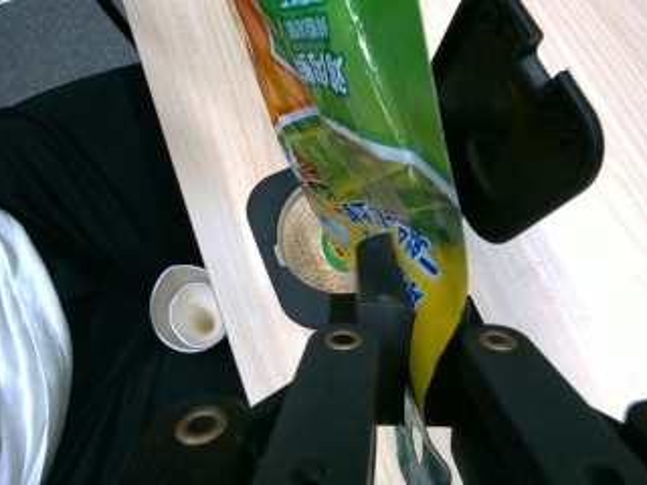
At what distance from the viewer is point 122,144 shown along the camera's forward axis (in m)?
0.403

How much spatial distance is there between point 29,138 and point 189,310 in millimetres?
199

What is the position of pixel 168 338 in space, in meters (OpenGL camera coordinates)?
(-0.137, -0.086, -0.402)

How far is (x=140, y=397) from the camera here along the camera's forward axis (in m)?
0.361

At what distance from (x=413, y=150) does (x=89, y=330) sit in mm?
339

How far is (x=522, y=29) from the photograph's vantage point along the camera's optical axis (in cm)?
12.1

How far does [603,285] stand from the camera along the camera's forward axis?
0.253m

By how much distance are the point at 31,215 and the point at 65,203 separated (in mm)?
26

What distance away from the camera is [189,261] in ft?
1.382

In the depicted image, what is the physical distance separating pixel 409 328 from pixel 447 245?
0.060 feet

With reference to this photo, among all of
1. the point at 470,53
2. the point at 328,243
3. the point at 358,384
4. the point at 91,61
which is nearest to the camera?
the point at 358,384

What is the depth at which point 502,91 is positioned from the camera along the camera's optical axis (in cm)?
13.6

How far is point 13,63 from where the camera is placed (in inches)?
43.33

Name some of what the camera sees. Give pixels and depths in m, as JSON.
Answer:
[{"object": "small white cup", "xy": [187, 308], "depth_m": 0.426}]

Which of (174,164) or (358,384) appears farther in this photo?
(174,164)

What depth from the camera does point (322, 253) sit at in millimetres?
201

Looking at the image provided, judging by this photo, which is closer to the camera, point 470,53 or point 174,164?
point 470,53

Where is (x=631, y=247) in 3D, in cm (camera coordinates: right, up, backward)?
(19.2, -0.3, -25.8)
